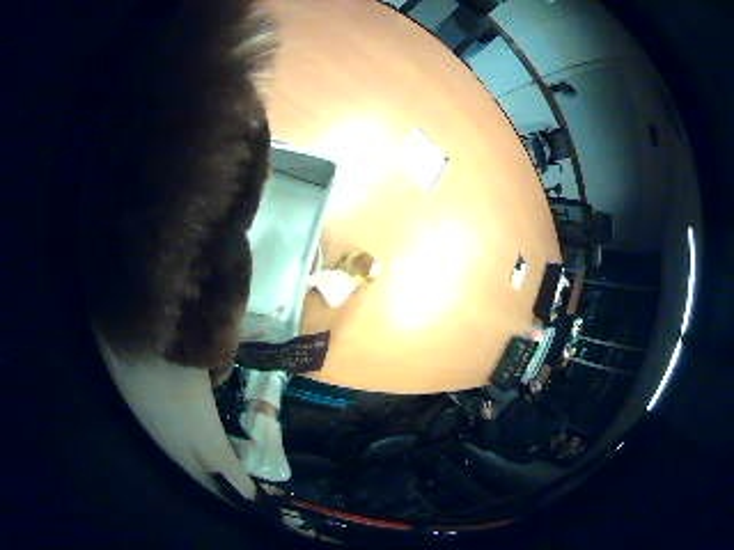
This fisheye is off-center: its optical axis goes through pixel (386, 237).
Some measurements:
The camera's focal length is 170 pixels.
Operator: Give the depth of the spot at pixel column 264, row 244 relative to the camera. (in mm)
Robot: Maybe 313 mm.
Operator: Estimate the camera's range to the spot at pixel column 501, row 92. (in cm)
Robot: Estimated at 162.9 cm.
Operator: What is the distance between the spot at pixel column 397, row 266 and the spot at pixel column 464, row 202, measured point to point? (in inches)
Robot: Straight line: 12.7 in.
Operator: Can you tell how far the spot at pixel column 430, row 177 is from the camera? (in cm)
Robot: That's 49.2 cm.
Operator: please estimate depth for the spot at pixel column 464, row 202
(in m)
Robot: Approximately 0.557 m.
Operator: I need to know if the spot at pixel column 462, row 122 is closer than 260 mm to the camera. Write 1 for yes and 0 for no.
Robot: 0
